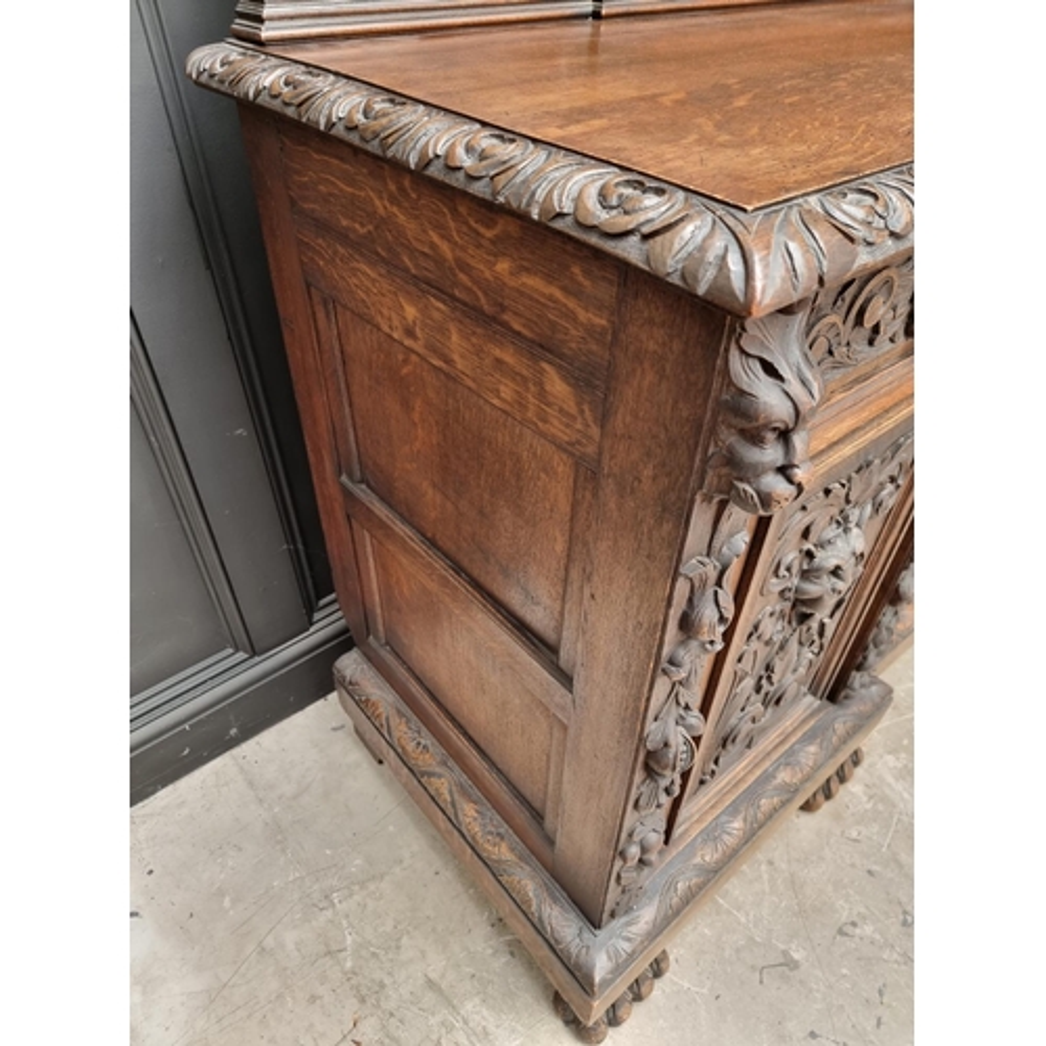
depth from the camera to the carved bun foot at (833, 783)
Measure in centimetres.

roughly 114.5cm

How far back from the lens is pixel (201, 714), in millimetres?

roughly 1135mm

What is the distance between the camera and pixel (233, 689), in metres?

roughly 1.150m

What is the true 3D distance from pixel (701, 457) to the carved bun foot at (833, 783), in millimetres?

roughly 742mm

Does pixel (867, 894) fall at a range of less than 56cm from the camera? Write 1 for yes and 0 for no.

0

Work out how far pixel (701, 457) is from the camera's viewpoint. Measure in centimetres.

roughly 52.6cm

